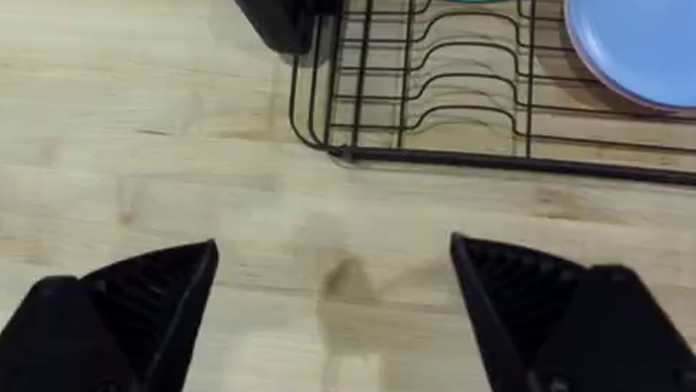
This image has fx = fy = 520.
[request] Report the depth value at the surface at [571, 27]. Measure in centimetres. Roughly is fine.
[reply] Roughly 44cm from the viewpoint.
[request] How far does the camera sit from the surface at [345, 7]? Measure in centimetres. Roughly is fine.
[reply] Maybe 50cm.
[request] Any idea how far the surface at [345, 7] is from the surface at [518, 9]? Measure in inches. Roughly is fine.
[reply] They're about 6in apart.
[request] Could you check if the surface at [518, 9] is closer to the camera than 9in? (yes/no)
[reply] No
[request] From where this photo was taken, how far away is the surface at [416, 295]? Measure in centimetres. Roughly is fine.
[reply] 45cm.
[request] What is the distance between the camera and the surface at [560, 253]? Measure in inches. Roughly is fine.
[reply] About 18in from the camera.
